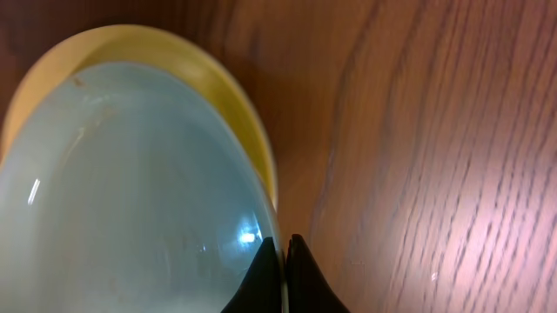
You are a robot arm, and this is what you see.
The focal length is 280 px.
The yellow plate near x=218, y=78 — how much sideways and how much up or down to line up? left 34 millimeters, up 44 millimeters
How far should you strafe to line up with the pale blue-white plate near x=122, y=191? left 78 millimeters
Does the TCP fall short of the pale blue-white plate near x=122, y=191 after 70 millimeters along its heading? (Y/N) N
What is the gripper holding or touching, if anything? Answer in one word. Plate
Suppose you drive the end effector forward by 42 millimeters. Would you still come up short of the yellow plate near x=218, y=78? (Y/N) Y
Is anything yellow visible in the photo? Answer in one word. Yes
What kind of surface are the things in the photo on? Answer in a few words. A brown wooden surface
